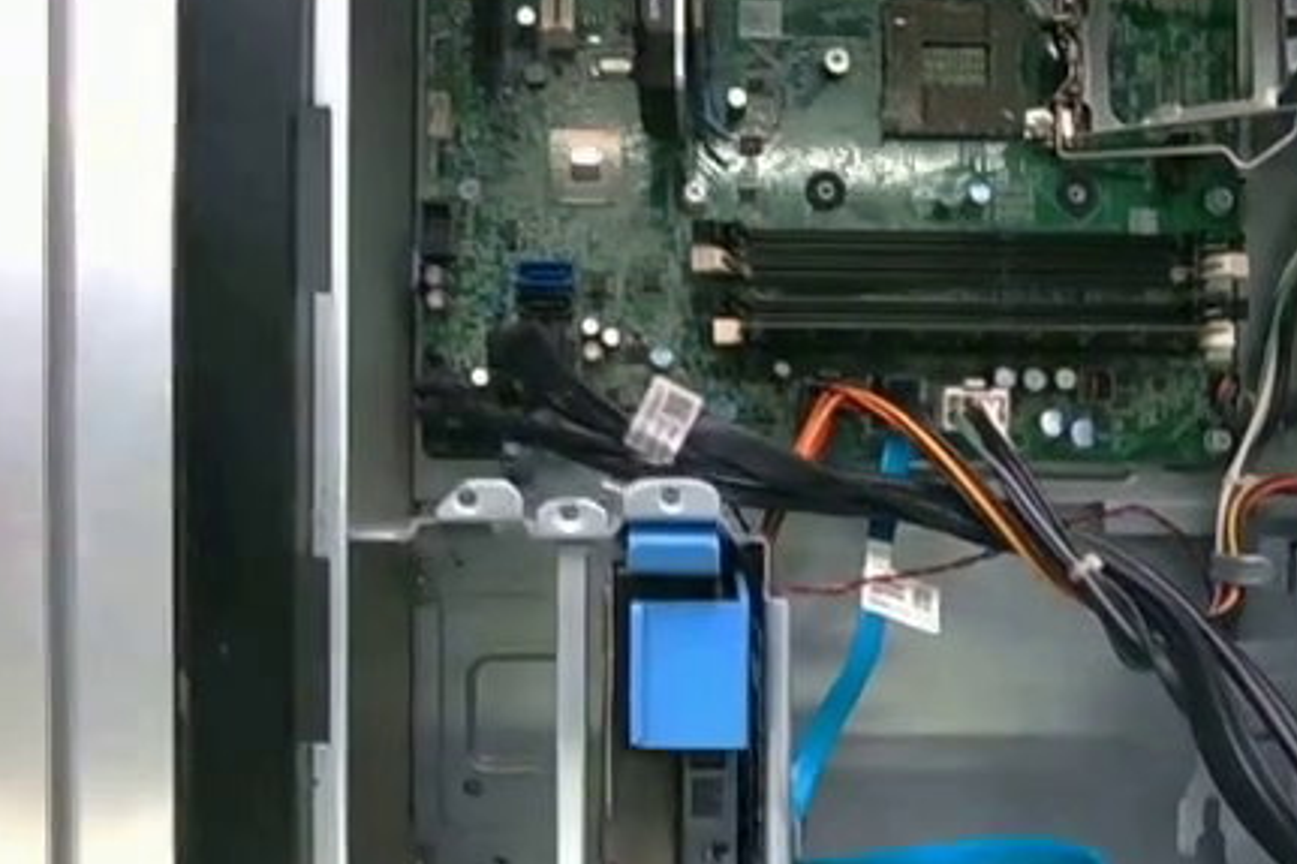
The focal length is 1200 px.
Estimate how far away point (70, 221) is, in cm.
36.9
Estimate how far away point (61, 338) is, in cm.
36.8
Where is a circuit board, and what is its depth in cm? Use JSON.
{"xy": [832, 200], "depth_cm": 35.3}
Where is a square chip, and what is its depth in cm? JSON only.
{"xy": [952, 49], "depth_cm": 35.4}
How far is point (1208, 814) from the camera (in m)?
0.315
